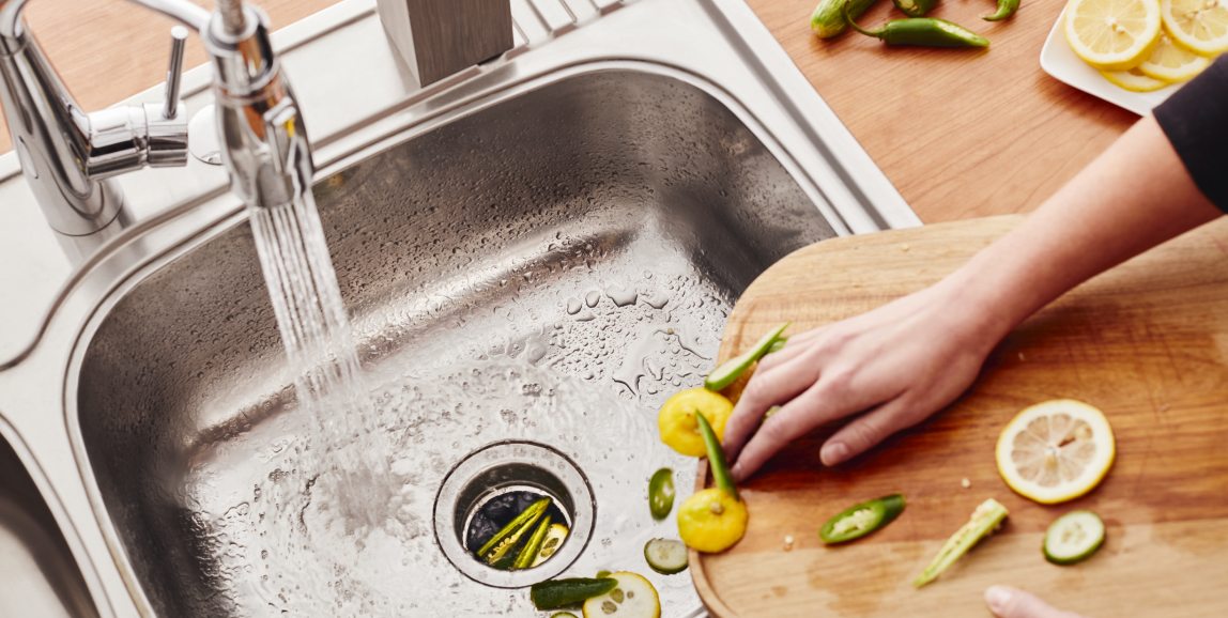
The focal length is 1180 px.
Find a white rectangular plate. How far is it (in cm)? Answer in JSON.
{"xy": [1092, 77], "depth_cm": 77.3}
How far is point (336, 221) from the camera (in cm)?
82.5
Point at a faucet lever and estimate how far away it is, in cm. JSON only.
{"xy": [174, 72], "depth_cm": 63.6}
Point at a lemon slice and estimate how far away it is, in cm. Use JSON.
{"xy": [1055, 451], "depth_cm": 63.3}
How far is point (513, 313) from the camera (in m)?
0.915
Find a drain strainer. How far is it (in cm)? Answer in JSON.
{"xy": [506, 482], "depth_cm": 85.7}
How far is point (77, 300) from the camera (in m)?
0.732
